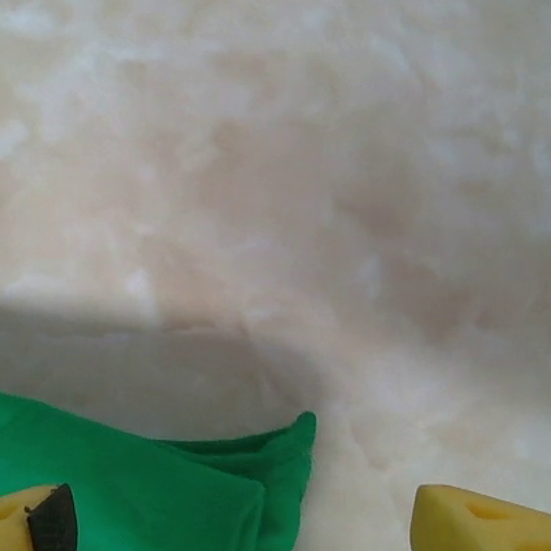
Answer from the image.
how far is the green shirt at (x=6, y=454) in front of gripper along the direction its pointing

4.9 cm

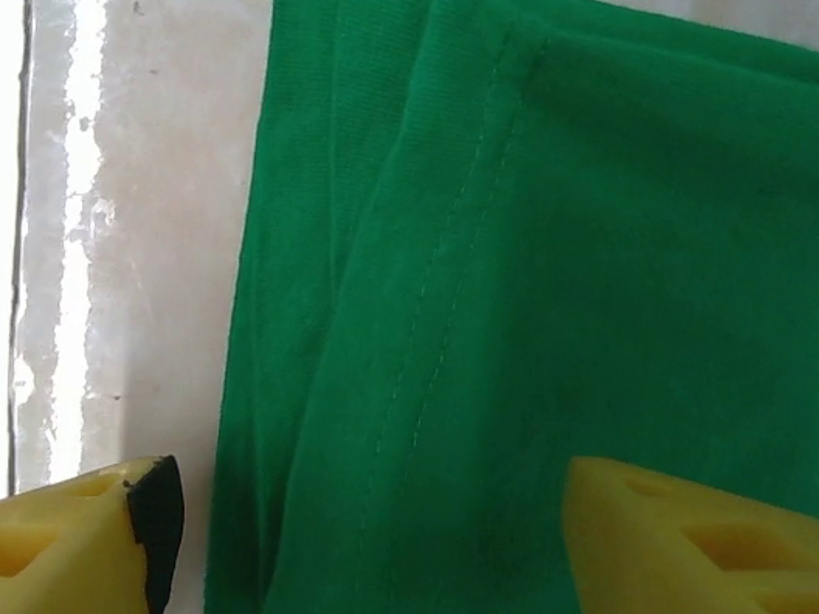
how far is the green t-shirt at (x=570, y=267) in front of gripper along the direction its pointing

2.7 cm

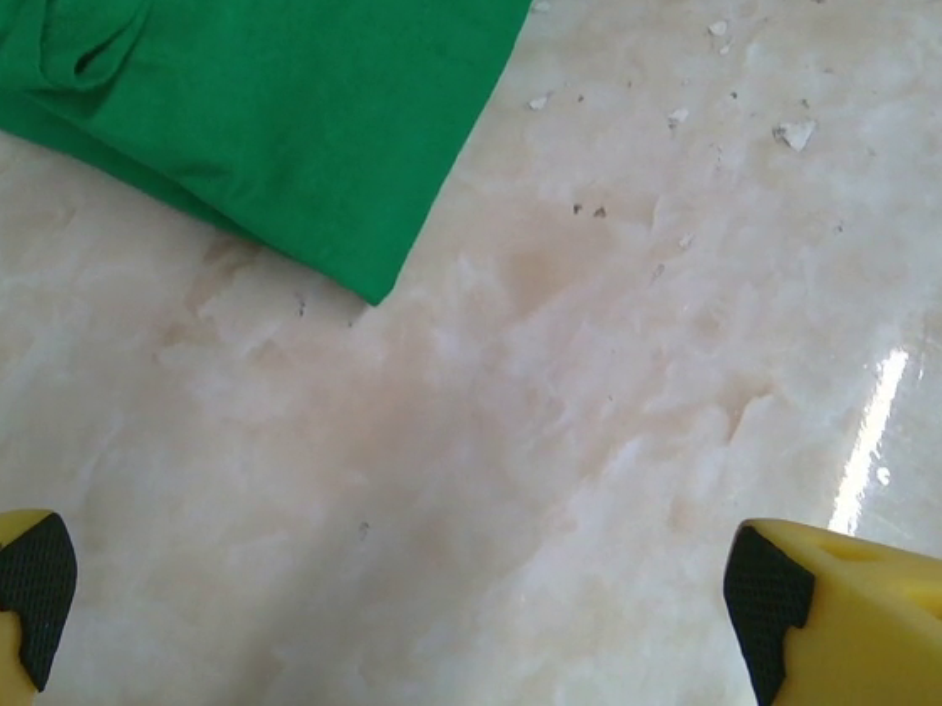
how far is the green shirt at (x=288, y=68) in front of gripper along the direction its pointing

18.3 cm

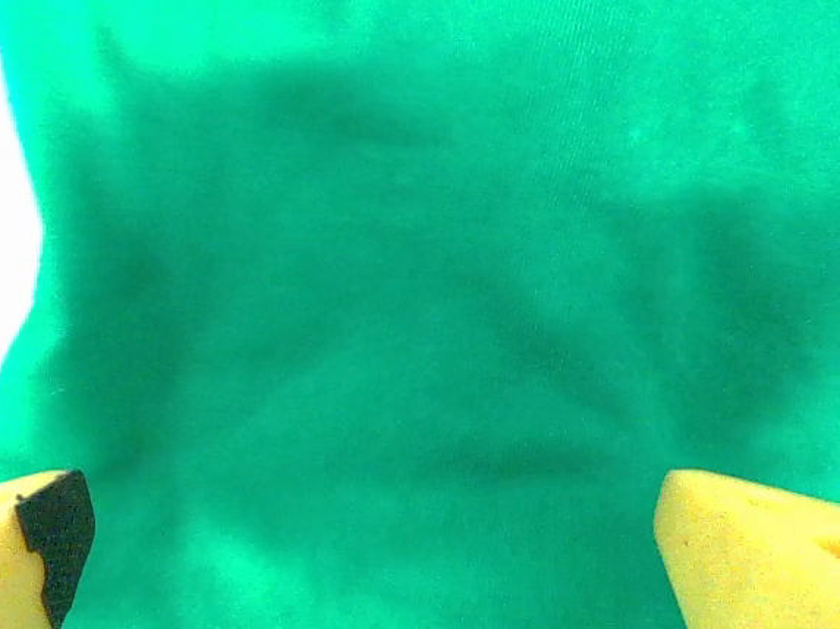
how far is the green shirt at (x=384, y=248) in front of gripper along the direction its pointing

6.0 cm

